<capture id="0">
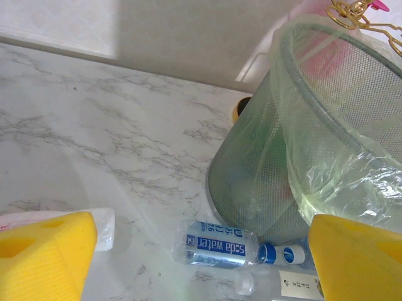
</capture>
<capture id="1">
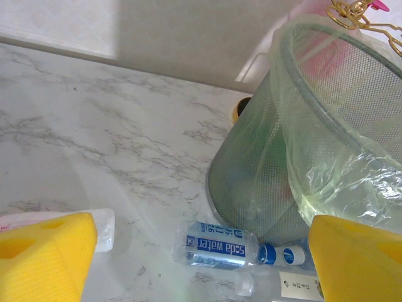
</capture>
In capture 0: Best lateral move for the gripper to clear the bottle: left.
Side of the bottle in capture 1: right.
